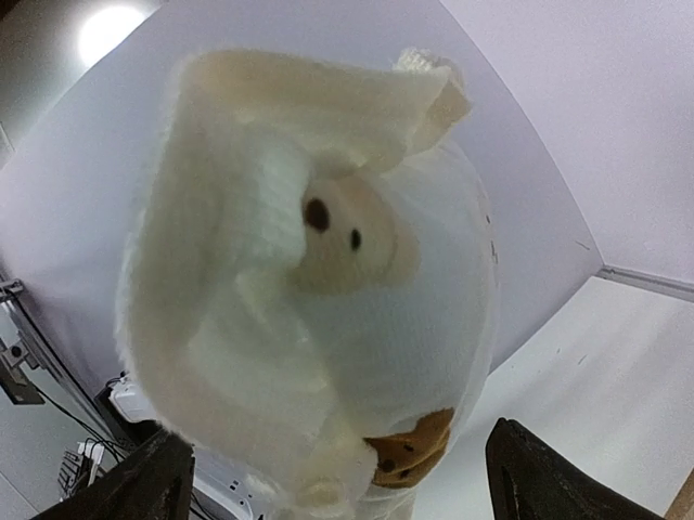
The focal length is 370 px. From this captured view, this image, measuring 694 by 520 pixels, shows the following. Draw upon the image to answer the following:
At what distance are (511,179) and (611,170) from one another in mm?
198

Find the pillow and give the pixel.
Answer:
(326, 282)

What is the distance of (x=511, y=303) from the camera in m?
0.69

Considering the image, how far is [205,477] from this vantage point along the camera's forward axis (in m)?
0.47

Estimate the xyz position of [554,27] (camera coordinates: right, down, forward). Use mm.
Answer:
(306, -333, 396)

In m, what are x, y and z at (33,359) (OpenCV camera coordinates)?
(-0.610, 0.195, 0.548)

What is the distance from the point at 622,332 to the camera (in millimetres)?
494

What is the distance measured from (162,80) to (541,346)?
853 millimetres

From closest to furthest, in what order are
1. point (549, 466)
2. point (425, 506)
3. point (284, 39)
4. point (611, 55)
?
1. point (549, 466)
2. point (611, 55)
3. point (425, 506)
4. point (284, 39)

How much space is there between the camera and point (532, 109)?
57.5 cm

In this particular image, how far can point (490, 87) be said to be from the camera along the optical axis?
0.61 meters

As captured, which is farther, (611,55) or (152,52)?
(152,52)

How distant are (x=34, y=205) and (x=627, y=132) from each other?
103.2 centimetres

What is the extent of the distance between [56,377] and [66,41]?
2.243 ft

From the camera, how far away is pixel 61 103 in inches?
20.93

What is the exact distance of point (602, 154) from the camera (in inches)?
19.21

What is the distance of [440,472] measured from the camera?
534 mm

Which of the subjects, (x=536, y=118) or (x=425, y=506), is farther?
(x=536, y=118)
